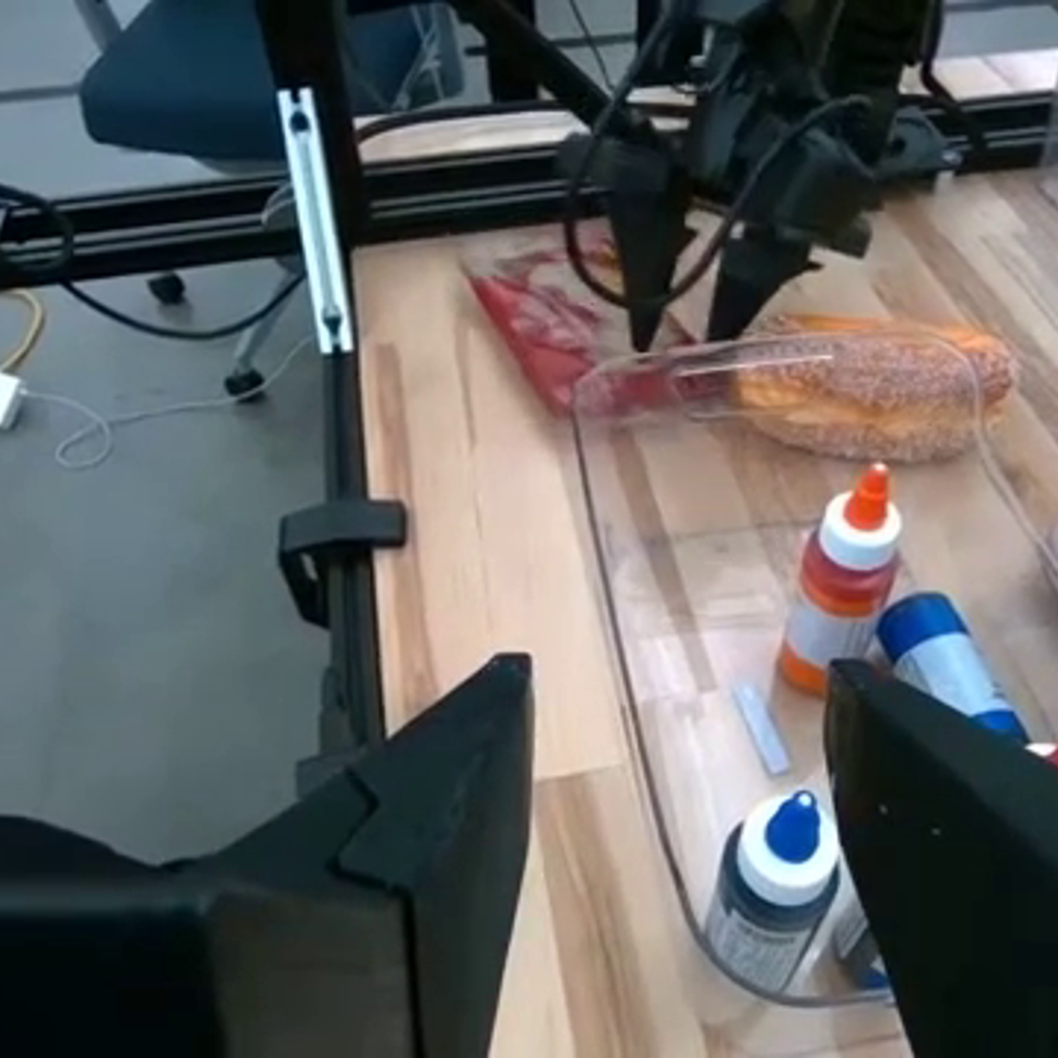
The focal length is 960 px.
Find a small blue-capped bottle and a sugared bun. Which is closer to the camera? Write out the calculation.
Small blue-capped bottle: at (777, 883), depth ≈ 26.3 cm
Sugared bun: at (868, 398), depth ≈ 46.7 cm
Compare the depths: 26.3 < 46.7
Answer: small blue-capped bottle
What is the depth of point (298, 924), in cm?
4.3
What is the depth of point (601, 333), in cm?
55.0
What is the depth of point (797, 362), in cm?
46.7
